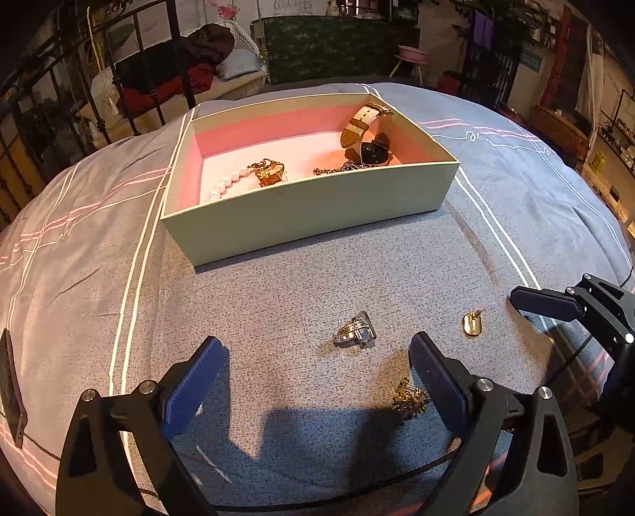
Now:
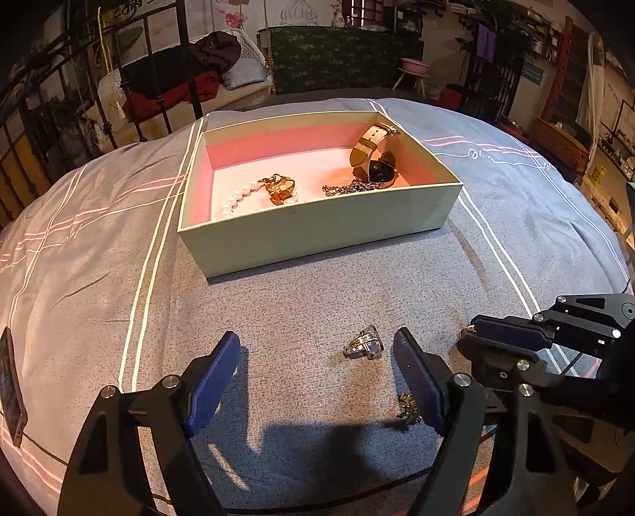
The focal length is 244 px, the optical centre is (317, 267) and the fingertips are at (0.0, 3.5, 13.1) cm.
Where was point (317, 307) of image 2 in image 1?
[306, 293]
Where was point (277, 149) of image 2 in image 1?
[267, 134]
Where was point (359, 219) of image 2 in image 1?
[350, 199]
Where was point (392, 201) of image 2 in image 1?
[385, 180]
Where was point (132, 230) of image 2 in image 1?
[123, 223]
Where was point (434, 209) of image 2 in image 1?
[430, 189]
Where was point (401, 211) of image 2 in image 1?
[395, 191]
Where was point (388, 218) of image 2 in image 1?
[381, 199]
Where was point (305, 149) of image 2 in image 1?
[296, 133]
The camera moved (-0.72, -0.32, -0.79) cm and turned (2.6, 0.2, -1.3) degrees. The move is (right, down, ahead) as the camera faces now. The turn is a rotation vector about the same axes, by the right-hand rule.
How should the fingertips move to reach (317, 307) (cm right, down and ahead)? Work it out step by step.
Match in image 1: (306, 293)
Lens distortion: small
Corrected for the turn = (306, 293) rotated by (-2.6, -0.2, 1.3) degrees = (304, 304)
Shift in x = 304 - 317 = -13 px
Pixels from centre = 304 - 317 = -13 px
Depth = (focal length * move right - pixels from centre * move ahead) / shift = (244 * (-0.72) - (-13) * (-0.79)) / (-13) = (-175.68 - 10.27) / (-13) = -185.95 / (-13) = 14.3 cm
Right of the camera = (x - centre x) * depth / focal length = (317 - 317) * 14.3 / 244 = 0.0 cm
Down from the camera = (y - centre y) * depth / focal length = (307 - 267) * 14.3 / 244 = 2.3 cm
Offset = (right, down, depth) - fingertips = (0.0, 2.3, 14.3) - (0.0, 3.5, 13.1) = (0.0, -1.2, 1.2) cm
Between the fingers? no
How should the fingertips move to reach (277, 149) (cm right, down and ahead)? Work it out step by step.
Match in image 1: (267, 134)
Lens distortion: too large to triangulate
Depth by eye ≈ 24.5 cm
Right of the camera ≈ -4.4 cm
Down from the camera ≈ -13.1 cm
Offset = (right, down, depth) - fingertips = (-4.4, -13.1, 24.5) - (0.0, 3.5, 13.1) = (-4.4, -16.6, 11.4) cm
Between the fingers? no
